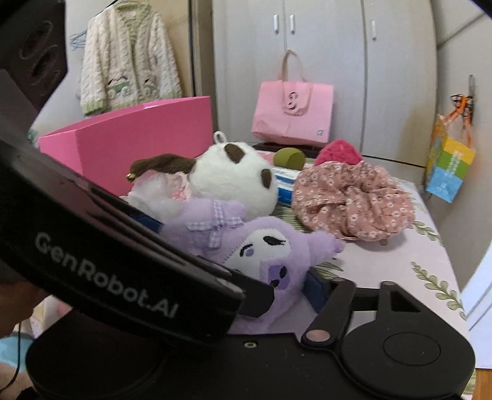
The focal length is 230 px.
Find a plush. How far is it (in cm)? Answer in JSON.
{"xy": [265, 249], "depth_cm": 11.4}
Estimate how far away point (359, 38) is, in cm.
64.6
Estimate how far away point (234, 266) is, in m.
0.109
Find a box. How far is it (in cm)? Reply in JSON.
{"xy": [100, 147], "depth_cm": 22.0}
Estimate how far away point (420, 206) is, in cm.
25.0
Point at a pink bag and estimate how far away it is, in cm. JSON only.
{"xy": [292, 113], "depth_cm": 82.2}
